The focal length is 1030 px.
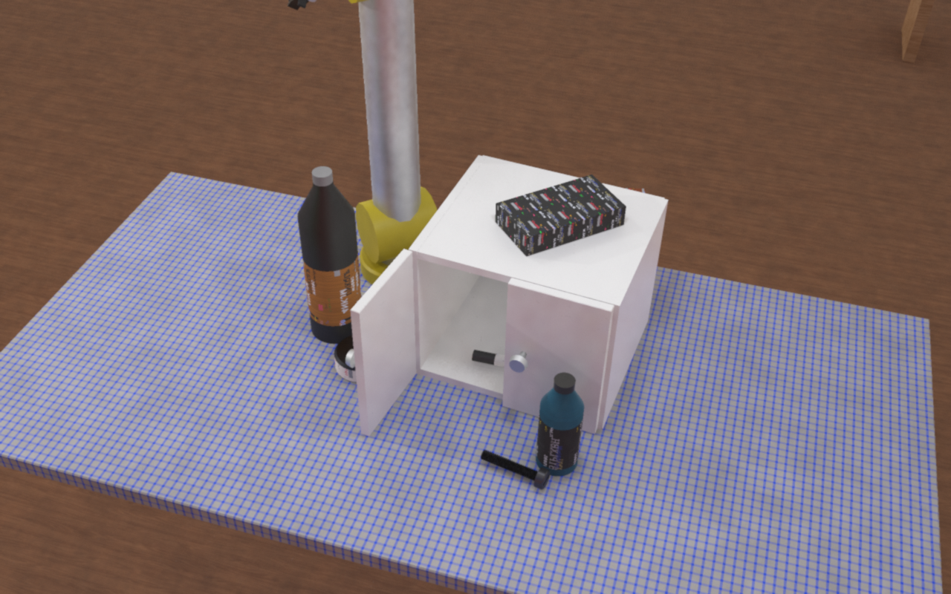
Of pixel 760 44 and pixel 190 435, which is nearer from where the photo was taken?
pixel 190 435

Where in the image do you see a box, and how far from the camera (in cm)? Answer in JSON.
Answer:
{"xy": [559, 214], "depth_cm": 149.5}

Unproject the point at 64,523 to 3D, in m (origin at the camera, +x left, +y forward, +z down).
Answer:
(0.991, 2.478, 0.545)

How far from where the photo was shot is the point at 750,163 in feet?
12.161

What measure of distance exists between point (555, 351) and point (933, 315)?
6.726 feet

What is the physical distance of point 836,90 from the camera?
4114mm

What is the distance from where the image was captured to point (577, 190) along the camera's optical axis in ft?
5.060

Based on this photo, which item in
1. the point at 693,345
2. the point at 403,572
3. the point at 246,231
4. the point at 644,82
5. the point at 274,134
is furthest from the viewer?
the point at 644,82

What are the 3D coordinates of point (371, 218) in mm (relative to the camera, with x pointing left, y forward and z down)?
(175, 1724, -131)

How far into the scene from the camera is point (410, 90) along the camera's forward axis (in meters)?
1.597

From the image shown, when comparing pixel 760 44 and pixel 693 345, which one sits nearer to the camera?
pixel 693 345

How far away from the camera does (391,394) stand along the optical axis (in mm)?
1575

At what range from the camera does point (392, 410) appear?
62.53 inches

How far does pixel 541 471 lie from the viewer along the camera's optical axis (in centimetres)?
146.2

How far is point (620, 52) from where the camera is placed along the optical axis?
170.71 inches

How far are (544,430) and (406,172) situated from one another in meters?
0.501

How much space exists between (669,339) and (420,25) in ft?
10.178

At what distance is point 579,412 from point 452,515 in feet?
0.753
